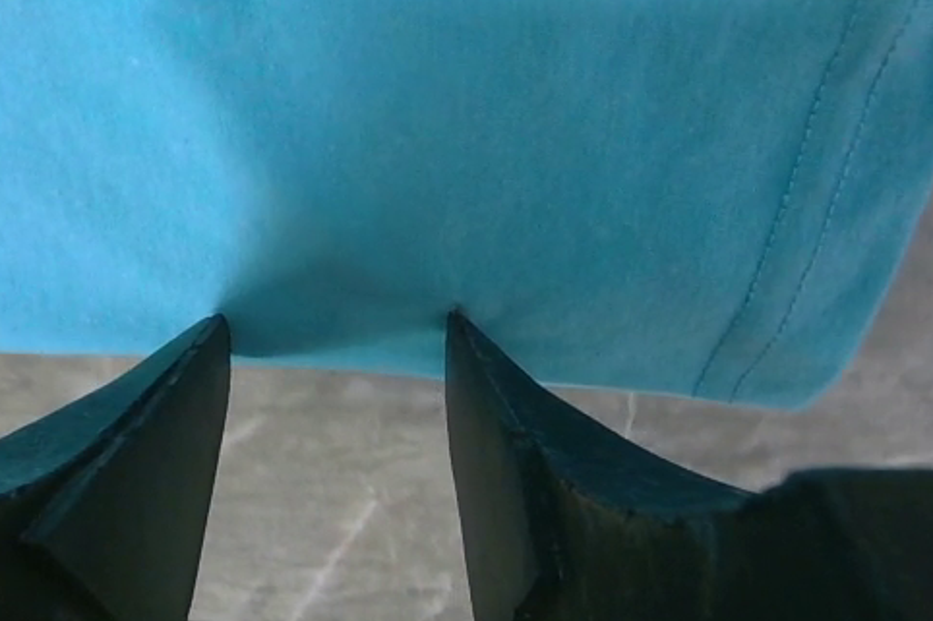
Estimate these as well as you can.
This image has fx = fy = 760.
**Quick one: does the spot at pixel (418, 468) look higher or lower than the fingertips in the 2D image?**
lower

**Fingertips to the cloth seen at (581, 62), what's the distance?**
68 mm

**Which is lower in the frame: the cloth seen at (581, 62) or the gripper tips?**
the gripper tips

